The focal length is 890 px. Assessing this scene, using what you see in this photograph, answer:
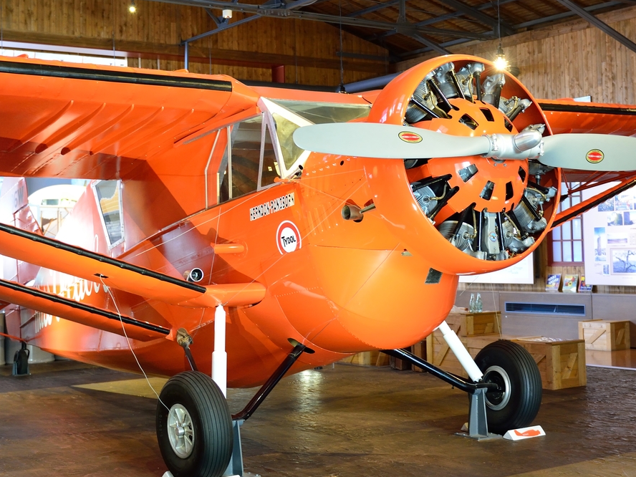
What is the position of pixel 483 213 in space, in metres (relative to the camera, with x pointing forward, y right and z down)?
(4.69, 0.89, -0.13)

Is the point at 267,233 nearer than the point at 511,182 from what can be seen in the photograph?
No

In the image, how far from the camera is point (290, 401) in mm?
8419

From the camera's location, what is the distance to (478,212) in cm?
468

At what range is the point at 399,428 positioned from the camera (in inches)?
272

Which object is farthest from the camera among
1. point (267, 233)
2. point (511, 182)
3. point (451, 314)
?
point (451, 314)

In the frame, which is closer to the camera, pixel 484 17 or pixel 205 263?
pixel 205 263

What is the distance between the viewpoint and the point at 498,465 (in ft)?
18.4

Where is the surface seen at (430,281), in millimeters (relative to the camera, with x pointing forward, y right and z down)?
(5200, 665, 253)

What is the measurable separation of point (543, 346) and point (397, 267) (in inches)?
163

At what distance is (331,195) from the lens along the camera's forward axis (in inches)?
202

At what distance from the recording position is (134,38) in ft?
61.4

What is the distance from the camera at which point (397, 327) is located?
5315mm

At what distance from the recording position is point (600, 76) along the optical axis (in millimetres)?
16228

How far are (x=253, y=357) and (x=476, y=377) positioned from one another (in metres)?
1.67

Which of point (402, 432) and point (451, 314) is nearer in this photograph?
point (402, 432)

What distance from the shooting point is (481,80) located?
481cm

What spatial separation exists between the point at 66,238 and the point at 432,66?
4.83 m

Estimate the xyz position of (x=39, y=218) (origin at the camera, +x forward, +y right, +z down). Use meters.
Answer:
(9.44, -2.83, -0.22)

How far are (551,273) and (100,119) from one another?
1342cm

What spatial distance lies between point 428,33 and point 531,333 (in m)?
6.51

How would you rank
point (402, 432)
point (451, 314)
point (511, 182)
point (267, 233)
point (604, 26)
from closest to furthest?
point (511, 182) → point (267, 233) → point (402, 432) → point (451, 314) → point (604, 26)

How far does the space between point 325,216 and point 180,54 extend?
14.8 metres
